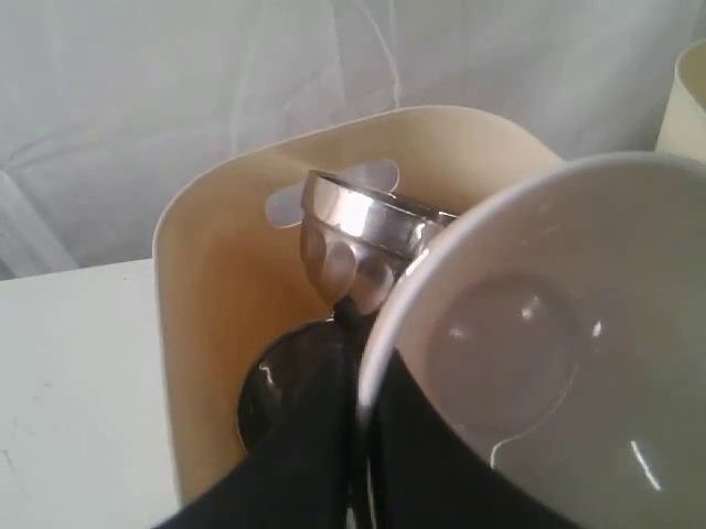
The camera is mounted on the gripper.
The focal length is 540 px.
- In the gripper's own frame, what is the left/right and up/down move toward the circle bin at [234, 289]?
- It's 6.5 centimetres to the left and 5.7 centimetres down in the gripper's frame.
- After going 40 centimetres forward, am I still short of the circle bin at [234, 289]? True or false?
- False.
